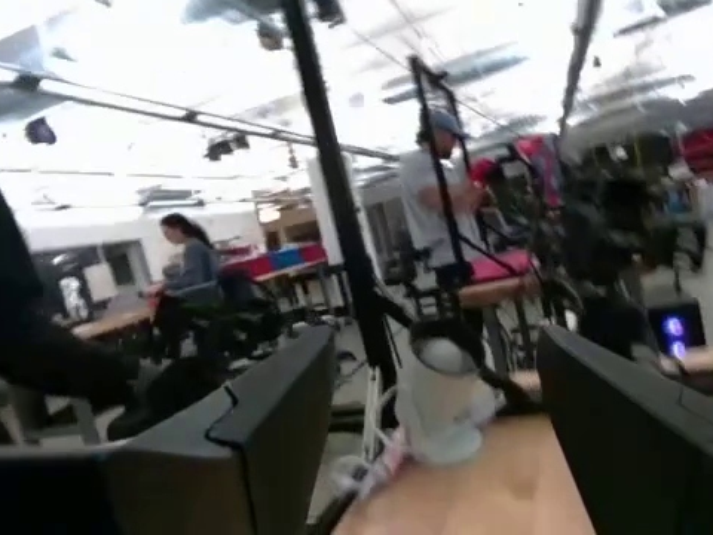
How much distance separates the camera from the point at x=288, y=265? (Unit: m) Around 5.62 meters
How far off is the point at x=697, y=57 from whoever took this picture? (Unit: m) Around 4.65 meters
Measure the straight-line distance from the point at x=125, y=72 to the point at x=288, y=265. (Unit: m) Around 2.73 meters
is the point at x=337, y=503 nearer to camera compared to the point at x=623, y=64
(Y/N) Y
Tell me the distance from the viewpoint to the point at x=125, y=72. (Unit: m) Around 3.34 meters
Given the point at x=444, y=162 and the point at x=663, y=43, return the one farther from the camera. The point at x=663, y=43
